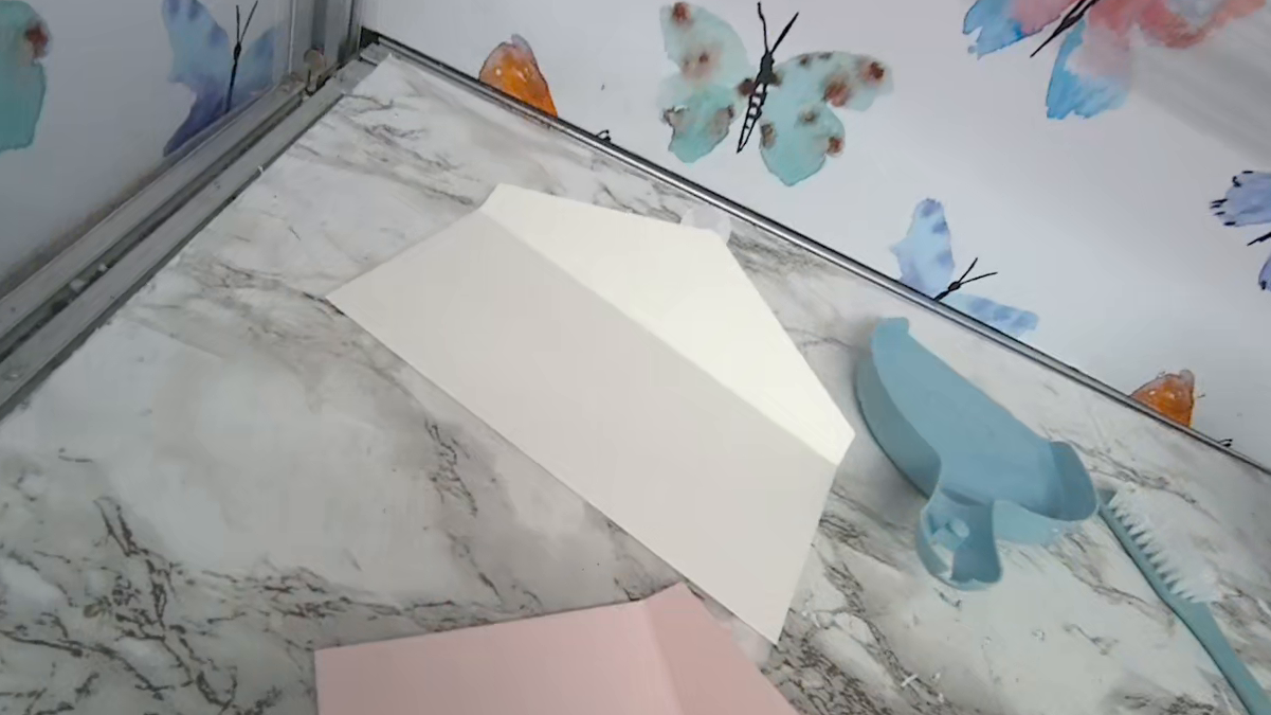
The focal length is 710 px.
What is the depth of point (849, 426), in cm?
37.2
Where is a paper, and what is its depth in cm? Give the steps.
Position in the image: (592, 322)
Edge pixels: (458, 220), (825, 502)
Size in pixels = √((825 - 458)² + (502 - 220)²) = 463 px
Physical size ≈ 22.1 cm
Distance = focal length × physical size / size in pixels = 710 × 22.1 / 463 = 33.9 cm
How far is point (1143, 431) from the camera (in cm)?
50.5
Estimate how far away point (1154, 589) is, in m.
0.386
